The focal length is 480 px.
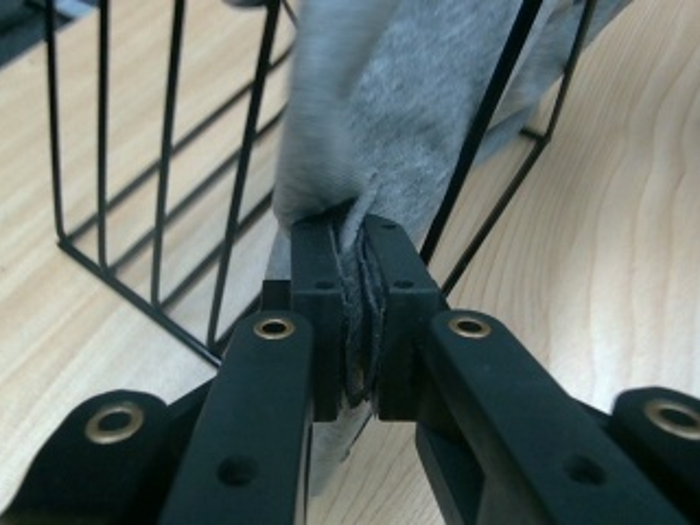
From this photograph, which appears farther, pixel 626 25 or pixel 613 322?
pixel 626 25

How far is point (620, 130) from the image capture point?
266mm

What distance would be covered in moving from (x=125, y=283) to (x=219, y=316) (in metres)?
0.047

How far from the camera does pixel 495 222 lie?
0.752 ft

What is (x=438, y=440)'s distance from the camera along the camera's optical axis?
7.5cm

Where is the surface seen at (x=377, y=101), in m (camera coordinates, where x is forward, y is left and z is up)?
(0.129, -0.007, 0.043)

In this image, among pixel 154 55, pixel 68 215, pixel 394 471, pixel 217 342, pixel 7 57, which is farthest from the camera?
pixel 7 57

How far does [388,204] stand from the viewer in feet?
0.440

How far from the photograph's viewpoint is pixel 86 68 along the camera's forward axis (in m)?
0.283

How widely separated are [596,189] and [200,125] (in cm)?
20.8

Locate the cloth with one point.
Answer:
[414,121]

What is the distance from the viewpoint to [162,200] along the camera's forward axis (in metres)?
0.194

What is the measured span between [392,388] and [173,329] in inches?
5.33

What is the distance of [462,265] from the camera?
0.706ft

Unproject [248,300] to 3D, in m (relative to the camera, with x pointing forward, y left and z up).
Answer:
(0.202, 0.044, -0.017)

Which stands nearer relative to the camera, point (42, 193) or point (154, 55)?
point (42, 193)

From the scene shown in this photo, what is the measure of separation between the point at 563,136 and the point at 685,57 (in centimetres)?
11.1

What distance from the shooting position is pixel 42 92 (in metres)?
0.269
